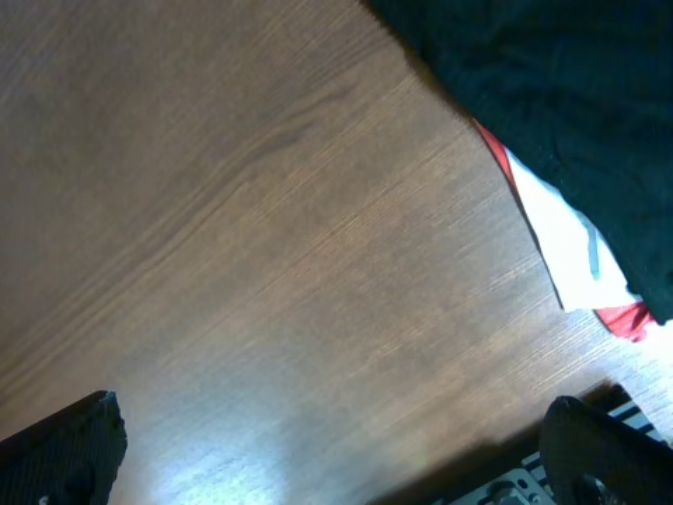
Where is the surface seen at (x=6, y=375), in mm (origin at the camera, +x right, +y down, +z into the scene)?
(-327, 122, 444)

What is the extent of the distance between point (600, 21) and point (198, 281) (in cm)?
34.7

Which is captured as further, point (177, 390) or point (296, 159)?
point (177, 390)

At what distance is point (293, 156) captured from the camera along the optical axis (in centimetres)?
34.9

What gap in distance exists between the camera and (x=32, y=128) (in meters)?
0.366

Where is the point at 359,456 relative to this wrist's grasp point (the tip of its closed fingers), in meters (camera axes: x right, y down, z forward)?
(0.023, 0.156, 0.329)

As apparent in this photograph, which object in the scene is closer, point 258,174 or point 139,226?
point 258,174

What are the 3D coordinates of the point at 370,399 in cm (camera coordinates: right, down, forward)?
(3.0, 13.0, 40.5)

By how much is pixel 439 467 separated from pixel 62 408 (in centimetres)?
37.2

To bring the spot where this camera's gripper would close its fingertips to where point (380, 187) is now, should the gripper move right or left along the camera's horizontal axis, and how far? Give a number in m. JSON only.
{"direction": "right", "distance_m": 0.035}

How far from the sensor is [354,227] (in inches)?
14.19

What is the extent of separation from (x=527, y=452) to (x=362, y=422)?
14.5cm

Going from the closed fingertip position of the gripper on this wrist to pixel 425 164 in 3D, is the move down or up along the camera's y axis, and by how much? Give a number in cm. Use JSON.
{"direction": "up", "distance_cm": 10.0}

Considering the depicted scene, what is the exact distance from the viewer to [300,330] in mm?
392

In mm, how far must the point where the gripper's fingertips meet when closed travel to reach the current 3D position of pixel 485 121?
261

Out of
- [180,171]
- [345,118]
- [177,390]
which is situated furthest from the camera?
[177,390]

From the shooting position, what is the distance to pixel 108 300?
405 millimetres

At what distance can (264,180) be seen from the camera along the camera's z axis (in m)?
0.357

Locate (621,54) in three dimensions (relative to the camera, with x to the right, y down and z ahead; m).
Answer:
(0.180, -0.125, 0.286)

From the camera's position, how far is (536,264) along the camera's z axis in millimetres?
352

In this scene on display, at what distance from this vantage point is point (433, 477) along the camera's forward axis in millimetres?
422

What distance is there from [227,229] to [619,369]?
339 mm

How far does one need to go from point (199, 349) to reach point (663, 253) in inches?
14.66

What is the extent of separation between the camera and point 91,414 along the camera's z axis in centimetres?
8.2

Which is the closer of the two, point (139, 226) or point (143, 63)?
point (143, 63)

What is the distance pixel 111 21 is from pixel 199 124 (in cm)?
9.7

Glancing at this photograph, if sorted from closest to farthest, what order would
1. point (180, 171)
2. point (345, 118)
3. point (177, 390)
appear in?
point (345, 118), point (180, 171), point (177, 390)
